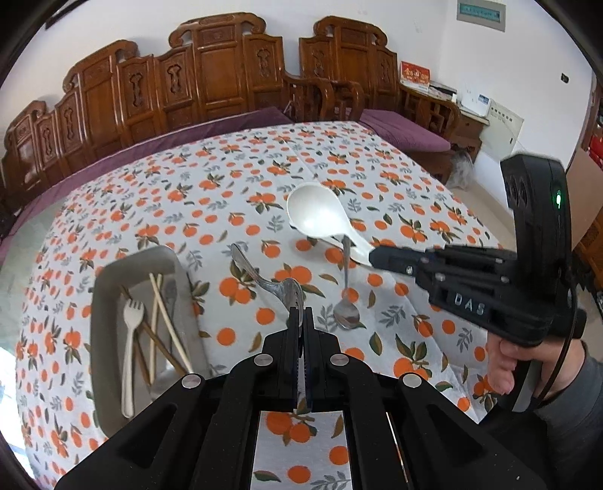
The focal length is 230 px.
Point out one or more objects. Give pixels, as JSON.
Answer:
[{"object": "fork", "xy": [263, 281]}, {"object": "tray", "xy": [101, 286]}]

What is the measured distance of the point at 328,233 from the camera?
0.750 ft

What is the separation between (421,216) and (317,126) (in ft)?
1.502

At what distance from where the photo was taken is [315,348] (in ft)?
0.295

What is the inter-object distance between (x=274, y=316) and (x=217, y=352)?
7.5 cm

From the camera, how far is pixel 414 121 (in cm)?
117.5

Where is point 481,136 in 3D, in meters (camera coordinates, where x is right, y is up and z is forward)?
(1.362, 0.907, 1.176)

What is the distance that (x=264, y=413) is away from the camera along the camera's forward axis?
182 millimetres

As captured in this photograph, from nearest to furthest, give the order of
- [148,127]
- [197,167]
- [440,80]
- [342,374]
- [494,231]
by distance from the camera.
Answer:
[342,374], [197,167], [148,127], [494,231], [440,80]

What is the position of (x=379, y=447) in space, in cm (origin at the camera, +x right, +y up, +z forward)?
(1.9, -4.7, 4.0)

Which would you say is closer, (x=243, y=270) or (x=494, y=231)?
(x=243, y=270)

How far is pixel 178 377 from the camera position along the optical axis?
0.194m

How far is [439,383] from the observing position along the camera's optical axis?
0.196m

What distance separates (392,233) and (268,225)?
0.192 metres

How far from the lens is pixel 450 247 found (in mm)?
174

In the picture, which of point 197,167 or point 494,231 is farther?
point 494,231

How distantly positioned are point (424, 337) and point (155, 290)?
33.4 cm

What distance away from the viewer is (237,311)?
0.252 metres
